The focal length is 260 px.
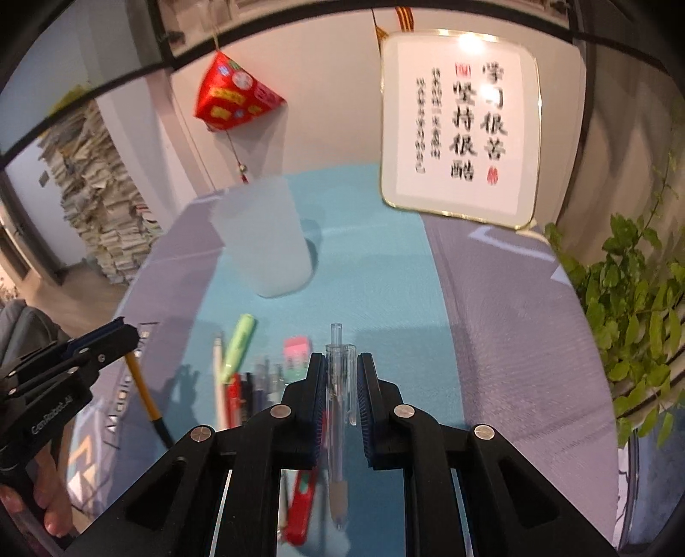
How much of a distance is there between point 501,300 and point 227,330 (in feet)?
0.849

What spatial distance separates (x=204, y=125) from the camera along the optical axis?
1.718ft

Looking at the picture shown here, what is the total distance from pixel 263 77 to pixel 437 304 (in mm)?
600

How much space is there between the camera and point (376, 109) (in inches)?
19.19

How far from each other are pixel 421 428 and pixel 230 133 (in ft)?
2.383

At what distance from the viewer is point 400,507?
0.123 metres

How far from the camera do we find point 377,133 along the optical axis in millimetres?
536

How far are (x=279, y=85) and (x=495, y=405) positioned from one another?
0.673 m

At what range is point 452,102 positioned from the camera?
0.221 metres

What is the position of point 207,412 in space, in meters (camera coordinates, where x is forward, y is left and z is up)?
(0.186, 0.112, -0.101)

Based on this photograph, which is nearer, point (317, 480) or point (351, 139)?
point (317, 480)

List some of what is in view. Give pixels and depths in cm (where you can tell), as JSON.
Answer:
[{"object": "leafy plant", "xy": [633, 300]}, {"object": "clear pen", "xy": [338, 385]}, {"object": "framed calligraphy panel", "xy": [460, 124], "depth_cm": 23.1}]

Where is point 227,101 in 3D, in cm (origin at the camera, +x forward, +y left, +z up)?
(38.1, 22.0, 37.3)

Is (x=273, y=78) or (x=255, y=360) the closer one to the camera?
(x=255, y=360)

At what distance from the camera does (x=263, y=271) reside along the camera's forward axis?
0.747 feet

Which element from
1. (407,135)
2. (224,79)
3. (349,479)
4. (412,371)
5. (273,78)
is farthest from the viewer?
(273,78)

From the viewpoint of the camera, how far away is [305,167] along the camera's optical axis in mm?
626

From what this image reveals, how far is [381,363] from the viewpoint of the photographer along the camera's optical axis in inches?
7.65
